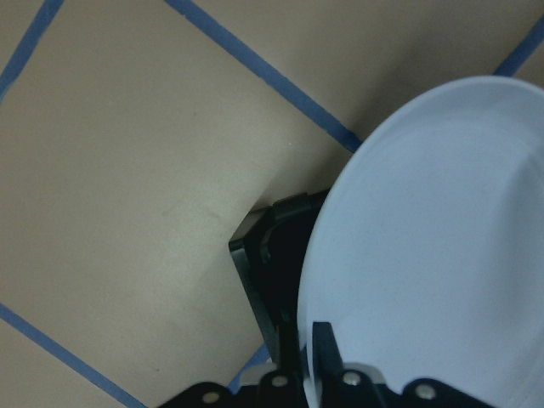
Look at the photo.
How much extra depth does the spot at pixel (222, 184) have over the spot at pixel (512, 124)? Use centimetres. The distance from the camera to the spot at pixel (222, 184) exceeds that to the spot at pixel (512, 124) by 5.6cm.
Distance from camera: which is greater, the spot at pixel (460, 26) or the spot at pixel (325, 328)? Of the spot at pixel (460, 26) and the spot at pixel (325, 328), the camera is farther from the spot at pixel (460, 26).
From the viewpoint of this shot, is the spot at pixel (379, 241) under 8cm away? no
Between the spot at pixel (222, 184) and the spot at pixel (512, 124), how far is it? Use centimetres. The spot at pixel (512, 124) and the spot at pixel (222, 184) sit about 16.3cm from each other.
Depth of the spot at pixel (300, 359) from the viewer? Use centimetres. The image puts the spot at pixel (300, 359) at a depth of 12.8cm.
How far into the scene is the spot at pixel (53, 189), counting from the camera? Use centimetres. The spot at pixel (53, 189) sits 25.6cm from the camera.
If you measured straight from the spot at pixel (53, 189) to the spot at pixel (379, 241) with a ruler, what would you get? Use centimetres. The vector from the spot at pixel (53, 189) to the spot at pixel (379, 241) has a length of 20.7cm.
